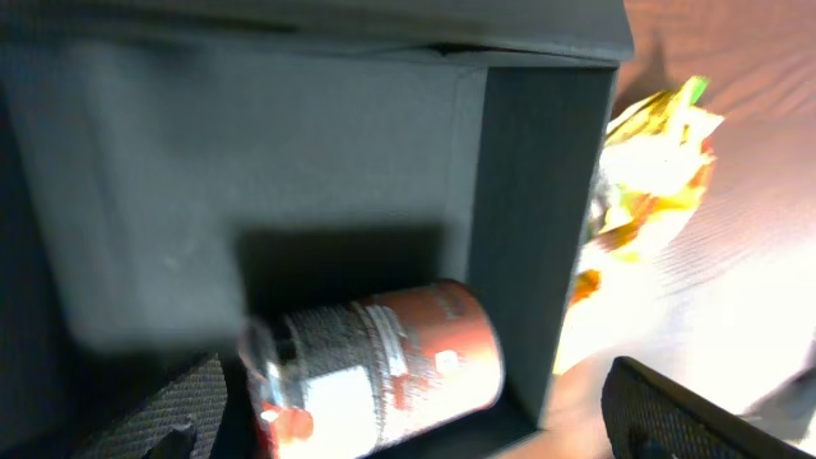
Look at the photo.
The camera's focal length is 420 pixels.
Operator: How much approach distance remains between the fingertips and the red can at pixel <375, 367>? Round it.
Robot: Around 2in
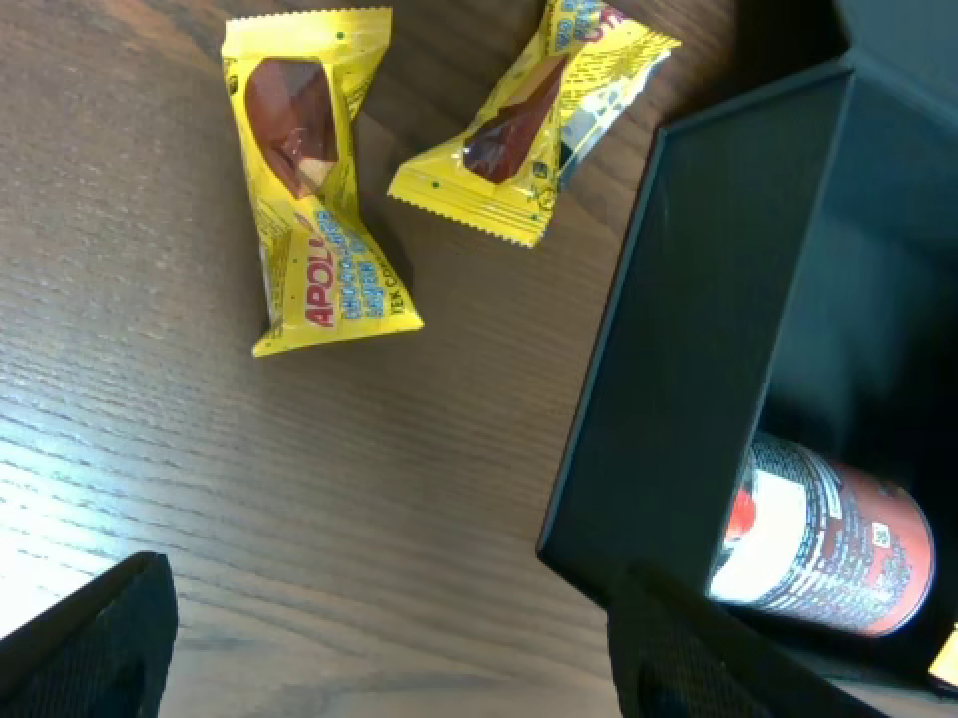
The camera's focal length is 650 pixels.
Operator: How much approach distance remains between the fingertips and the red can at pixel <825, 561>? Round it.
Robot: Around 4in
